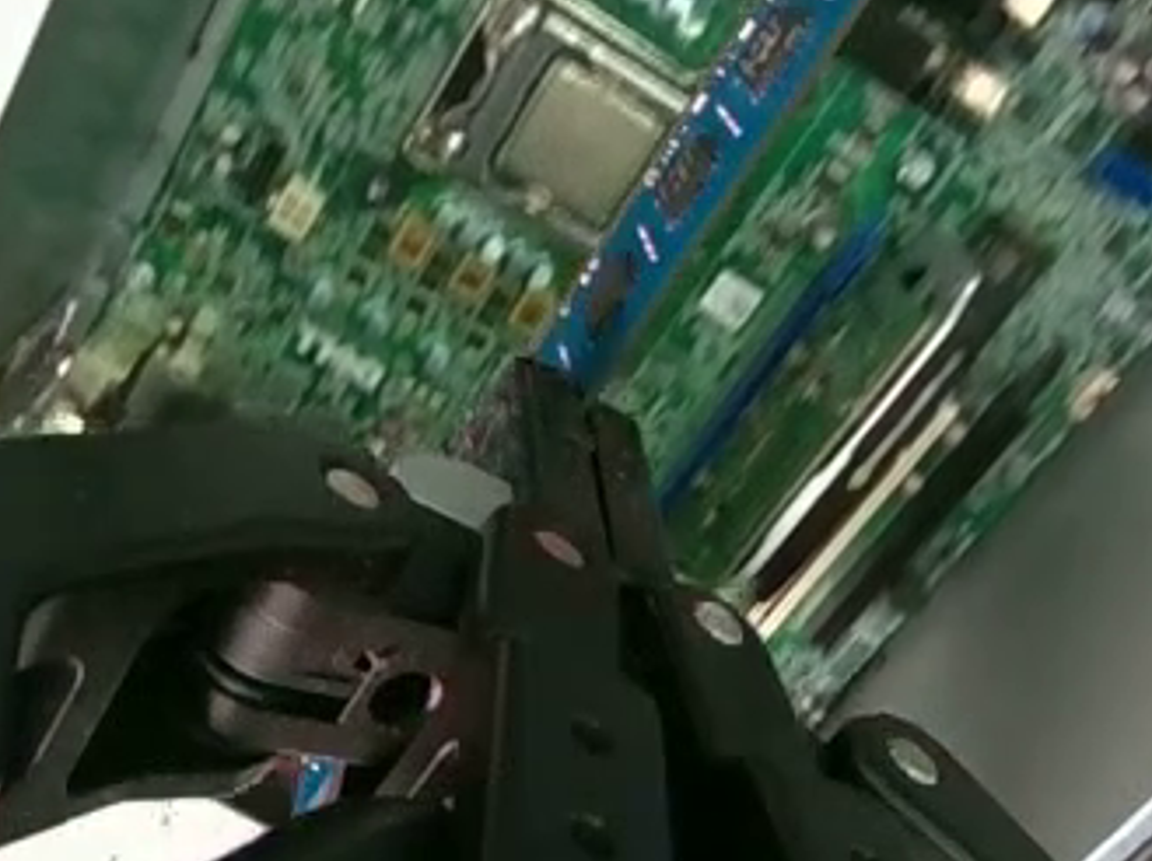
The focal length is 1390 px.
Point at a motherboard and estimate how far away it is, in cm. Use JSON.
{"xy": [1031, 166], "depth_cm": 34.7}
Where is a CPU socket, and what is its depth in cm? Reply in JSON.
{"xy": [547, 113], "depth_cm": 34.6}
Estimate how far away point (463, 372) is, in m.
0.39
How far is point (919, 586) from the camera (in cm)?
40.1
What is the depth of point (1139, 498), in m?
0.34
